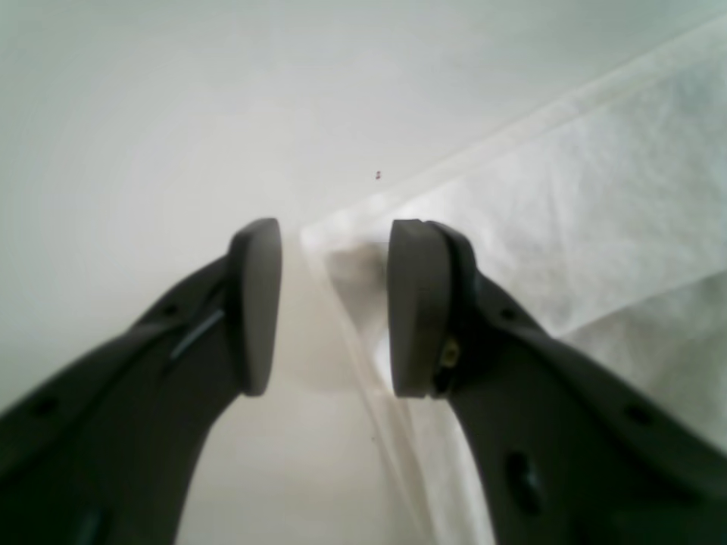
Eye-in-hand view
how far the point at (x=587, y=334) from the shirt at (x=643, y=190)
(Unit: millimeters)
49 millimeters
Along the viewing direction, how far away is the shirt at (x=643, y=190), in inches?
5.3 inches
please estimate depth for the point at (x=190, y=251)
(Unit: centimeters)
18.0 centimeters
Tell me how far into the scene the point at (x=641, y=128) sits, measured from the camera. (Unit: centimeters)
13.3 centimeters
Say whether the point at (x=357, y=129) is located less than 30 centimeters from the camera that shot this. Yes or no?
Yes
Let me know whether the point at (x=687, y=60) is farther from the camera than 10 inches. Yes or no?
No
